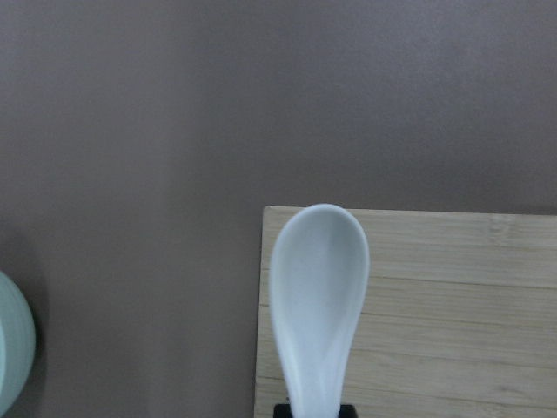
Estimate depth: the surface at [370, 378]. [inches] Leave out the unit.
9.9
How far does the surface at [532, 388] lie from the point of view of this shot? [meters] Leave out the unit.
0.234
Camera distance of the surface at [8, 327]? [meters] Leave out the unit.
0.254
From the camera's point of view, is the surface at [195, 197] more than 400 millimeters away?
no
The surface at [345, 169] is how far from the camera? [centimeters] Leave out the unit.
27.0
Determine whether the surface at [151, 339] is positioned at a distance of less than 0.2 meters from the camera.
no
